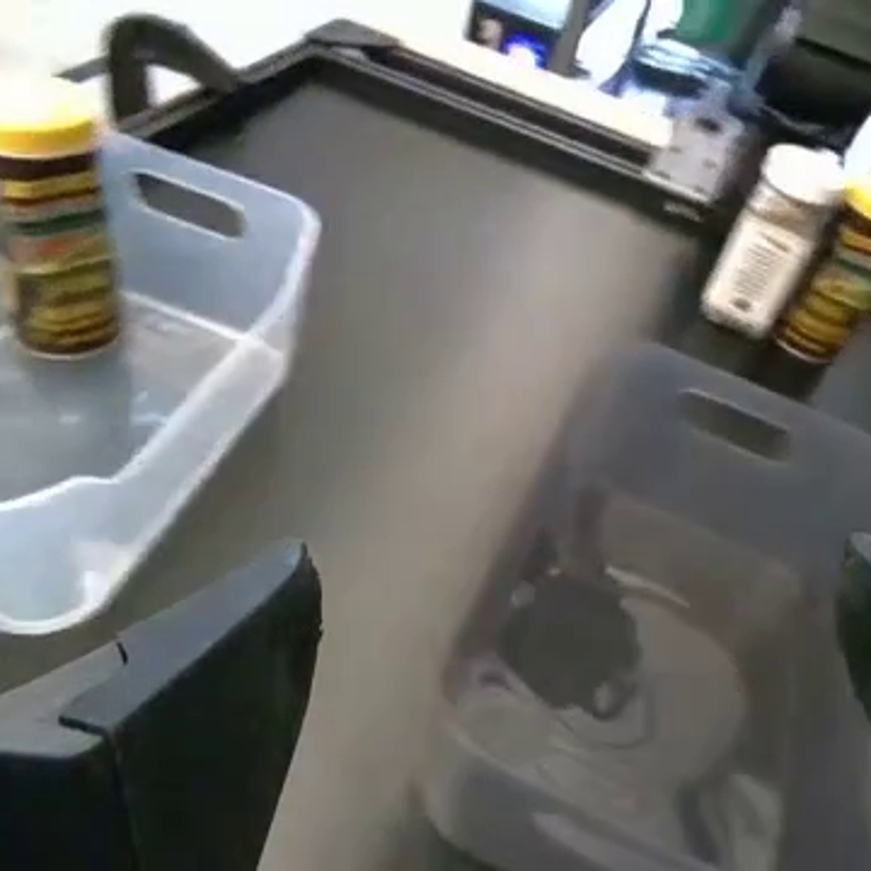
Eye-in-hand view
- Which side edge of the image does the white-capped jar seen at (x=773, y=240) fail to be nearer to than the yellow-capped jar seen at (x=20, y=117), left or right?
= left
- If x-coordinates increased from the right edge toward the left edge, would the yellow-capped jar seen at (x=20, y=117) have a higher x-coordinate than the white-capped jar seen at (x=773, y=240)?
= yes
